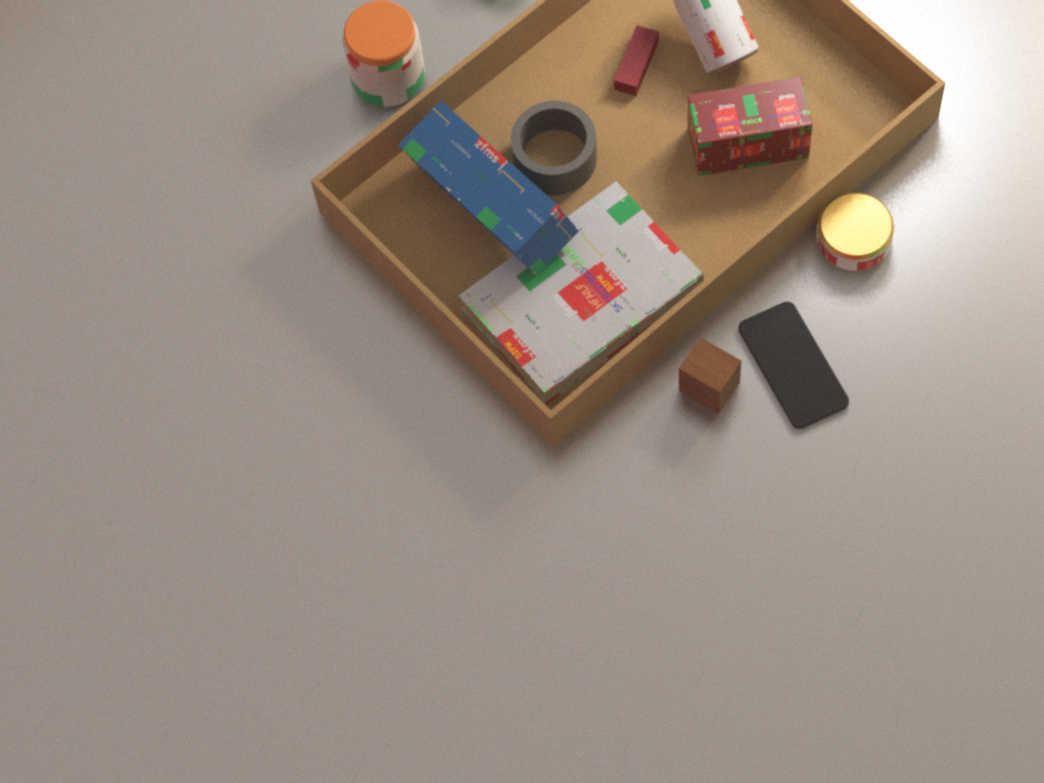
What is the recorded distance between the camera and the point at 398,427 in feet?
8.850

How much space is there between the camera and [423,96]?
2783mm

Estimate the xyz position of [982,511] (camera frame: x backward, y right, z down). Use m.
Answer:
(-2.620, 0.492, 0.128)

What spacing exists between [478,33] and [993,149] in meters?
0.616

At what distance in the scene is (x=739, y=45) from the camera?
279.7 cm

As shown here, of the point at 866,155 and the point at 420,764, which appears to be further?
the point at 866,155

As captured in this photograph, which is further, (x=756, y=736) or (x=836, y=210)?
(x=836, y=210)

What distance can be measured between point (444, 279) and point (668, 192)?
0.904 feet

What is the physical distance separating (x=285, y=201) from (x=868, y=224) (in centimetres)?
66.5

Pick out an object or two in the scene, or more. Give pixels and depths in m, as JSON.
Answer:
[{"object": "can", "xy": [854, 231], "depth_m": 2.726}, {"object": "phone", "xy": [793, 364], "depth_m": 2.693}]

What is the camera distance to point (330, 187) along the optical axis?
9.103 feet

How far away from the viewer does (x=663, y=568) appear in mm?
2613

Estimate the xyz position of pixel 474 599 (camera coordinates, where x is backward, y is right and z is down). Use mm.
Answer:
(-2610, -50, 222)

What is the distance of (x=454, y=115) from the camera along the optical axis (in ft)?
9.020

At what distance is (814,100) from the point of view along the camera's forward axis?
2835mm

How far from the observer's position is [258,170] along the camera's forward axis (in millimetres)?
2841

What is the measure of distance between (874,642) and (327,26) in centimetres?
98.4
